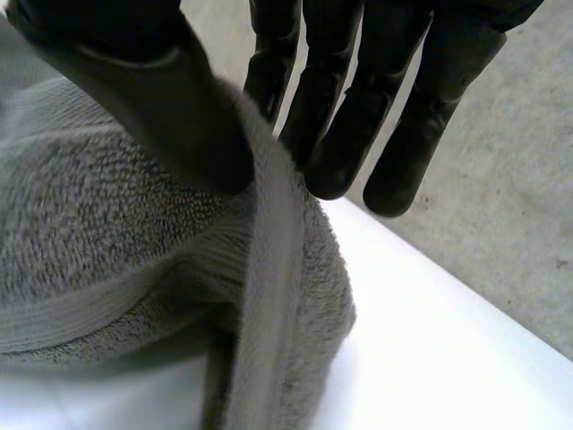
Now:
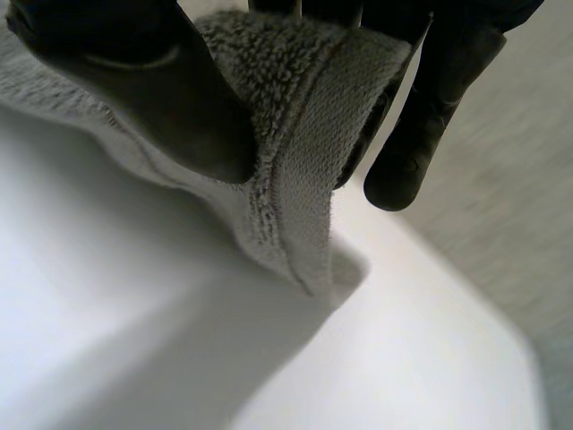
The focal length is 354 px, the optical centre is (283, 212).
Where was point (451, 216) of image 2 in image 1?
[537, 279]
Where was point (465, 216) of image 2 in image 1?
[555, 277]
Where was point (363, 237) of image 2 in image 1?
[440, 313]
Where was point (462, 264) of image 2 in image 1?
[565, 339]
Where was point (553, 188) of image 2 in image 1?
out of view
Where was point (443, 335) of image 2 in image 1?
out of view
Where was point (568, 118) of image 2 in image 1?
out of view
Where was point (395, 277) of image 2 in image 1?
[493, 362]
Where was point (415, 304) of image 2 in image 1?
[533, 400]
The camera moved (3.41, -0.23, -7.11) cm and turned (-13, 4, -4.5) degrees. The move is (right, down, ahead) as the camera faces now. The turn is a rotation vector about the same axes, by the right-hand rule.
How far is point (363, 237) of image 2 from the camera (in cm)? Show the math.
In image 1: (440, 313)
Lens distortion: small
Without the rotation = (440, 313) rotated by (13, -4, 4.5) degrees = (401, 239)
Parallax in x = 401 - 363 = 38 px
Pixels from centre = 401 - 283 = 118 px
Depth = (focal length × move right - pixels from centre × move ahead) / parallax = (354 × 3.41 - 118 × (-7.11)) / 38 = (1207.14 - (-838.98)) / 38 = 2046.12 / 38 = 53.8 cm
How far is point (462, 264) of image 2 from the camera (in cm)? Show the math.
In image 1: (565, 339)
Lens distortion: small
Without the rotation = (565, 339) rotated by (13, -4, 4.5) degrees = (506, 268)
Parallax in x = 506 - 462 = 44 px
Pixels from centre = 506 - 283 = 223 px
Depth = (focal length × move right - pixels from centre × move ahead) / parallax = (354 × 3.41 - 223 × (-7.11)) / 44 = (1207.14 - (-1585.53)) / 44 = 2792.67 / 44 = 63.5 cm
